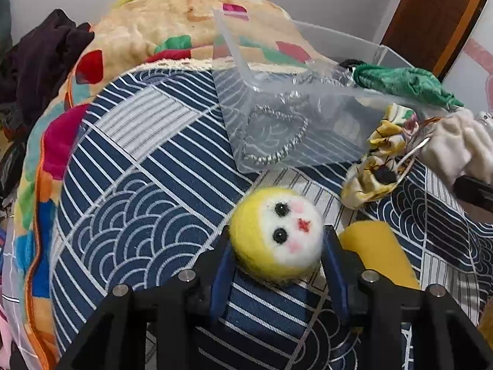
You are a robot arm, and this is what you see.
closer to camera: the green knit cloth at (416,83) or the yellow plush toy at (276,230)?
the yellow plush toy
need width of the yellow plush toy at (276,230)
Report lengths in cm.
approx. 4.4 centimeters
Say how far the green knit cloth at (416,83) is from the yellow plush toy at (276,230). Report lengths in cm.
approx. 15.5 centimeters
